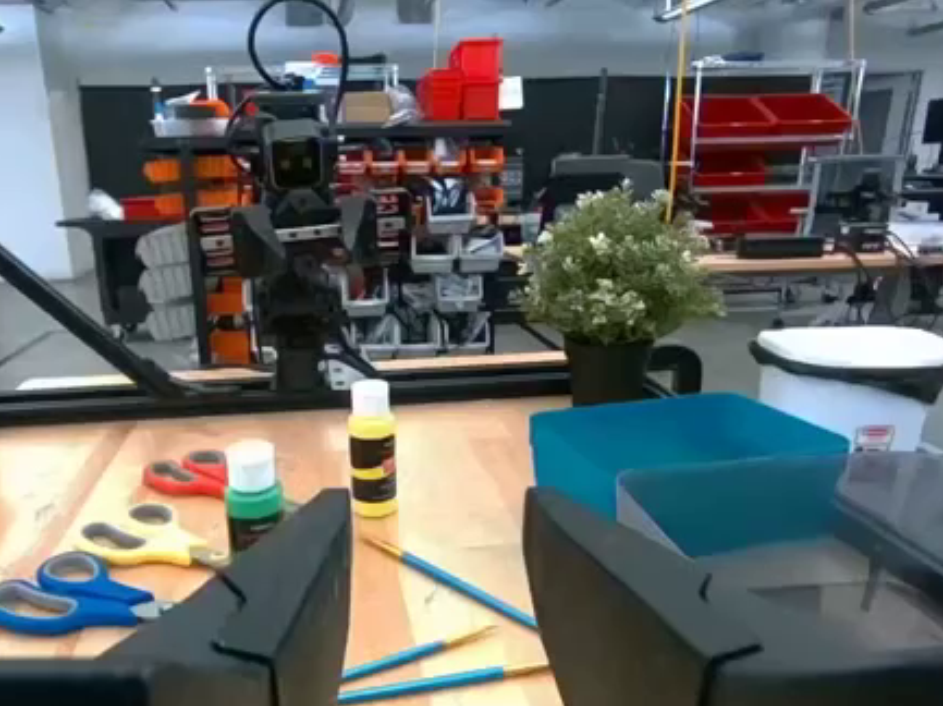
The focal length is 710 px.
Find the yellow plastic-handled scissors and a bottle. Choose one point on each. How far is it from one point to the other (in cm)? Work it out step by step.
Yellow plastic-handled scissors: pixel (142, 541), depth ≈ 48.5 cm
Bottle: pixel (371, 421), depth ≈ 50.3 cm
Offset across the image ≈ 17.8 cm
Depth offset = 50.3 - 48.5 = 1.8 cm
Distance = √(offset across the image² + depth offset²) = √(17.8² + 1.8²) = 17.9 cm
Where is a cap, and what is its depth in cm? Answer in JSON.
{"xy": [249, 454], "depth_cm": 39.2}
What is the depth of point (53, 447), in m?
0.680
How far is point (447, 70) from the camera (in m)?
2.179
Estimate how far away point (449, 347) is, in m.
2.405
